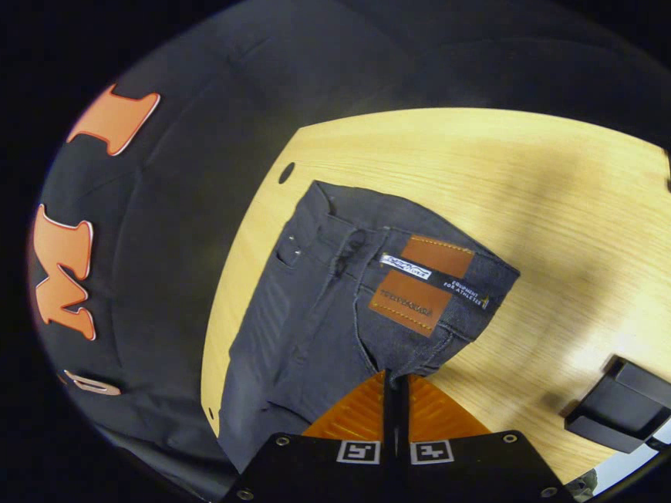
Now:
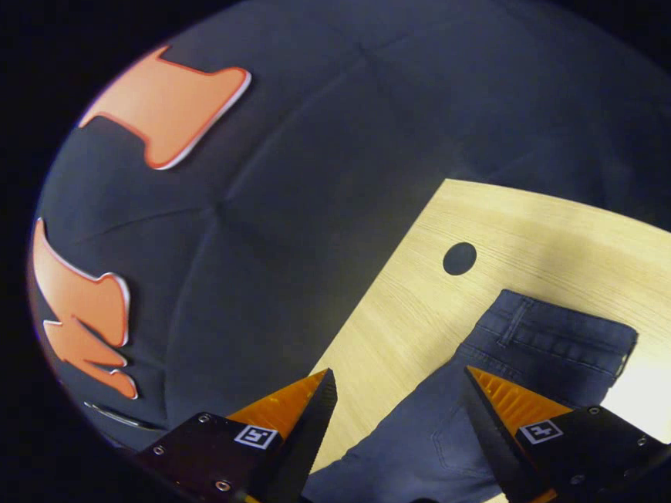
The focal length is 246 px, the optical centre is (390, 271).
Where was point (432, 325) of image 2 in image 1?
[270, 221]
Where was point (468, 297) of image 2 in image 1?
[288, 196]
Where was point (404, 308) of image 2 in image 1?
[260, 217]
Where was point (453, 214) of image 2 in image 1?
[298, 148]
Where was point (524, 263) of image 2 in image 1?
[318, 164]
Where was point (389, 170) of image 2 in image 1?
[246, 129]
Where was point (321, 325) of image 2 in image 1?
[213, 243]
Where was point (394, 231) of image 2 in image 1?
[256, 169]
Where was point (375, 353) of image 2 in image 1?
[244, 254]
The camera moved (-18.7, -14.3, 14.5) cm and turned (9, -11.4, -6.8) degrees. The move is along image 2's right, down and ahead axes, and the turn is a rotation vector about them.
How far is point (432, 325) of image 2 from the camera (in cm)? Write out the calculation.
In image 1: (270, 221)
Lens distortion: too large to triangulate
Estimated depth ≈ 32.6 cm
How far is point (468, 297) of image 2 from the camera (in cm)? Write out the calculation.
In image 1: (288, 196)
Lens distortion: too large to triangulate
Estimated depth ≈ 30.8 cm
